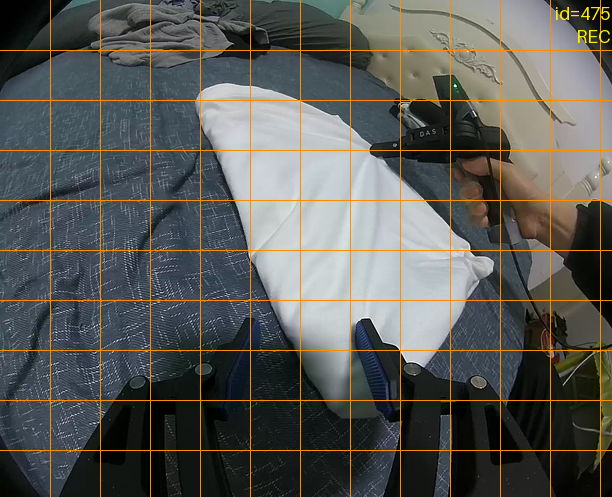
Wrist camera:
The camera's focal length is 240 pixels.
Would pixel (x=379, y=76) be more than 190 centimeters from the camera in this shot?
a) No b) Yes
a
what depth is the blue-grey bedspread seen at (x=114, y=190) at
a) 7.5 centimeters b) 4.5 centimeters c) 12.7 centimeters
c
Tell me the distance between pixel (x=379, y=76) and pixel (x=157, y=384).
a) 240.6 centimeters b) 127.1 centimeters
b
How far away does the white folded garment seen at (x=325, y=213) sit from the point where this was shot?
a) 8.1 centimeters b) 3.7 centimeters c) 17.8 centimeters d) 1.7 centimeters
c
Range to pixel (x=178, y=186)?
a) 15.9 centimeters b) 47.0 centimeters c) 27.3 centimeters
a
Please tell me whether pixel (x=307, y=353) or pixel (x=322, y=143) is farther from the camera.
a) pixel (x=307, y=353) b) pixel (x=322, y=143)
b
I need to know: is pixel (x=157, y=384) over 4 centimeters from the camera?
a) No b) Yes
b
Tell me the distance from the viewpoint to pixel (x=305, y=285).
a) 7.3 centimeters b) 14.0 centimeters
b
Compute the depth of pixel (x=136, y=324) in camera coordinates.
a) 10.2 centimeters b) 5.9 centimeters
a
